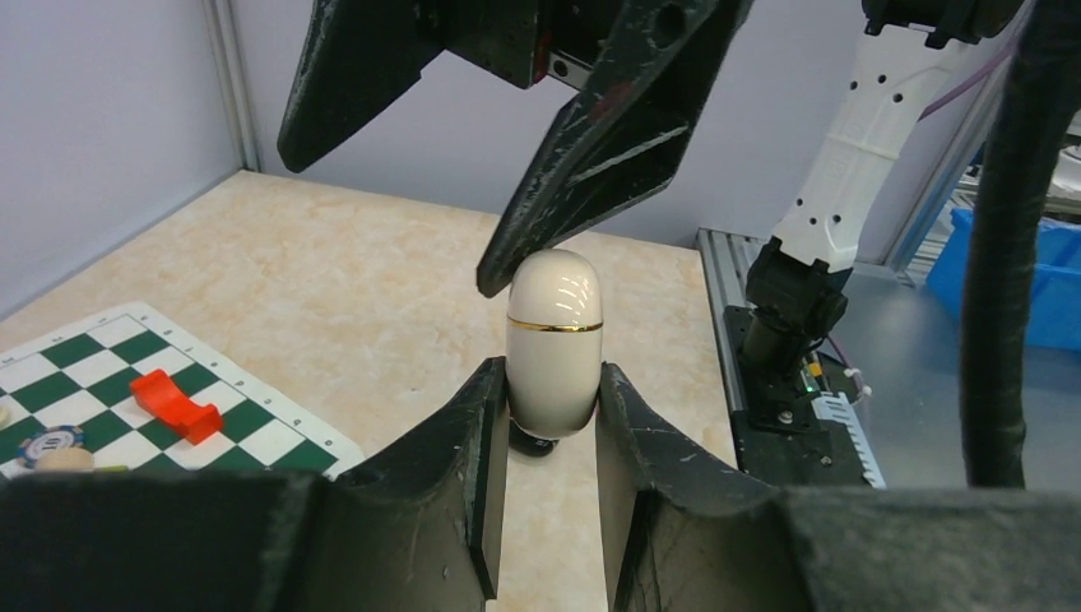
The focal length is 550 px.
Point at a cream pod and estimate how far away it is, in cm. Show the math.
Pixel: (553, 306)
Opposite edges: (551, 439), (556, 249)
Size in the image = √((556 − 551)² + (439 − 249)²) = 190 px
True size ≈ 4.3 cm
Depth = focal length × true size ÷ size in the image = 550 × 4.3 ÷ 190 = 12.4 cm
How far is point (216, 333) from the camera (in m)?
0.544
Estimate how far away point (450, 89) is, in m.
0.786
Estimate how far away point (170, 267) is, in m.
0.619
